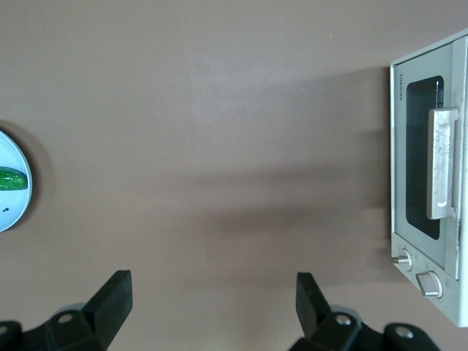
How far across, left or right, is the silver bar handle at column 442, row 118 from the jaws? 246 millimeters right
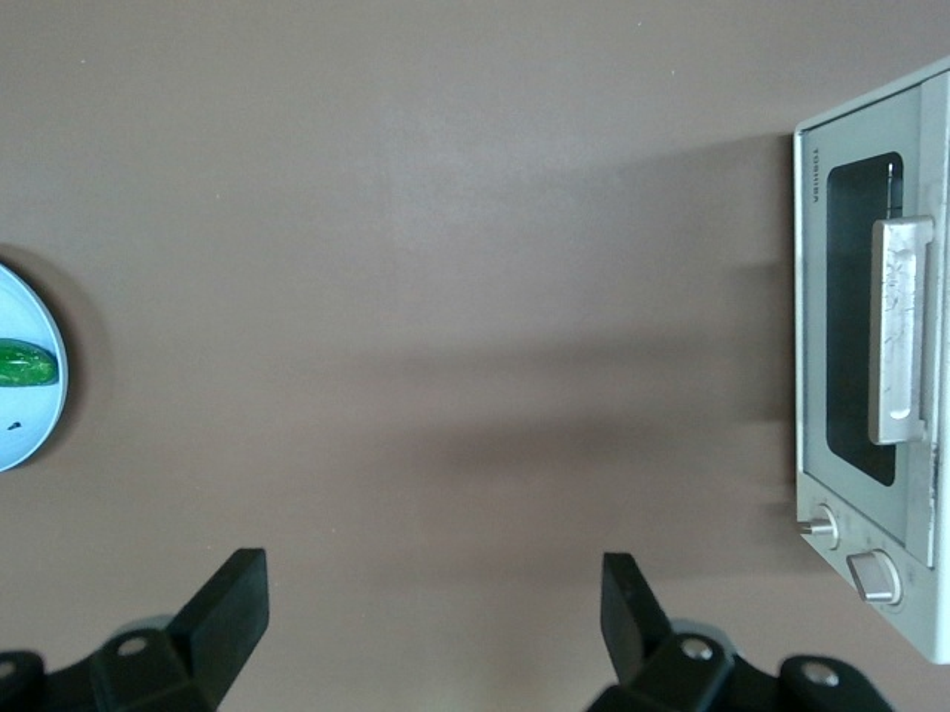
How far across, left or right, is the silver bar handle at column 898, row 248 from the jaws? 245 millimeters right
